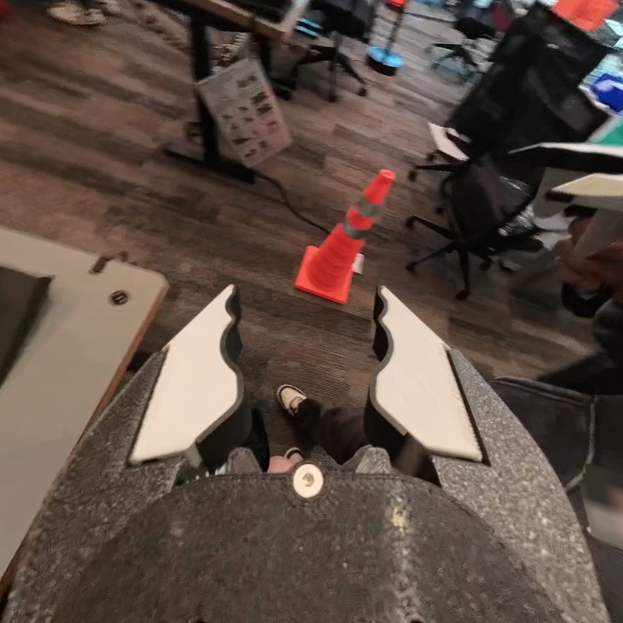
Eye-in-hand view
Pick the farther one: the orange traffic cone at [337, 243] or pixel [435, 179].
pixel [435, 179]
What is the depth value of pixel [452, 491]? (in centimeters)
5.3
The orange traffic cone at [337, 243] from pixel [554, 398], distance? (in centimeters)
98.8
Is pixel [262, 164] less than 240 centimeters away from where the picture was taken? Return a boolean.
true
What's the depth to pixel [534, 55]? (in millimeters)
1316
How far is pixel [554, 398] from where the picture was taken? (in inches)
12.1
